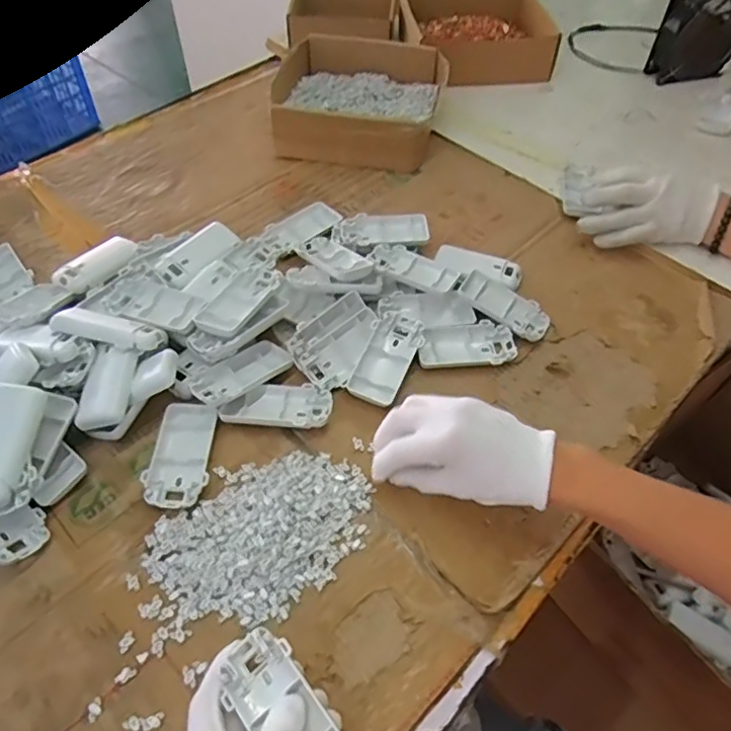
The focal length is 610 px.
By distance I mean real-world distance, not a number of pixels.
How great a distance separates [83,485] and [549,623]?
24.80 inches

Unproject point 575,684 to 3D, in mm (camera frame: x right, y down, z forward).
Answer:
(273, 414, 786)

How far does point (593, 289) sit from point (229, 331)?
38.2 centimetres

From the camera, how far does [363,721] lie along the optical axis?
15.89 inches

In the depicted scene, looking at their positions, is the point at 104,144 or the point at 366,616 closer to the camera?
the point at 366,616

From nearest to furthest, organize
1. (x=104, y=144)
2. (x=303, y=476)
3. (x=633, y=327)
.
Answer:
(x=303, y=476), (x=633, y=327), (x=104, y=144)

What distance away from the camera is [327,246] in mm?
654

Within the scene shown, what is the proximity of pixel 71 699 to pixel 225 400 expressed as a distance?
240 mm

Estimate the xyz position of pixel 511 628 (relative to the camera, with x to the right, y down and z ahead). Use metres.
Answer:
(0.109, 0.195, 0.450)

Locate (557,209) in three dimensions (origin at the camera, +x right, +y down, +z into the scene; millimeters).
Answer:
(225, -184, 712)

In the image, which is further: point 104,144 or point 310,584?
point 104,144

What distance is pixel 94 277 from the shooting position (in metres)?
0.61

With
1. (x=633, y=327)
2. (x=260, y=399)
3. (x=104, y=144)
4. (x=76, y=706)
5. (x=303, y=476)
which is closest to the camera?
(x=76, y=706)

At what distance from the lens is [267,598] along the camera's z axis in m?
0.45

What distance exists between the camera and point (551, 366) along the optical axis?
0.59 m

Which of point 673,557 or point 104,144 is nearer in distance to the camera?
point 673,557

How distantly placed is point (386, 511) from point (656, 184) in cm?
45.0

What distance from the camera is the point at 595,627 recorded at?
77.8 centimetres

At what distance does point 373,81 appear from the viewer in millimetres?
838

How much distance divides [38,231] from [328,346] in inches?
14.56

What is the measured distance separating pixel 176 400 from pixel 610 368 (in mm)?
409

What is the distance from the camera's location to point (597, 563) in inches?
25.44

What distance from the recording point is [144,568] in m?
0.46
